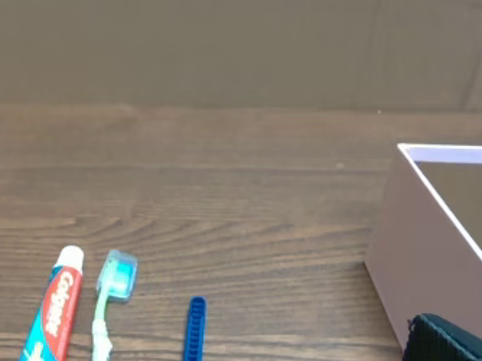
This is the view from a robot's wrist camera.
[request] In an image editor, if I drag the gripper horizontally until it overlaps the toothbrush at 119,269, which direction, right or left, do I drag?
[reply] left
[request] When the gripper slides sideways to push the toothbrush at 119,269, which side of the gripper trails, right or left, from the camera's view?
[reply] right
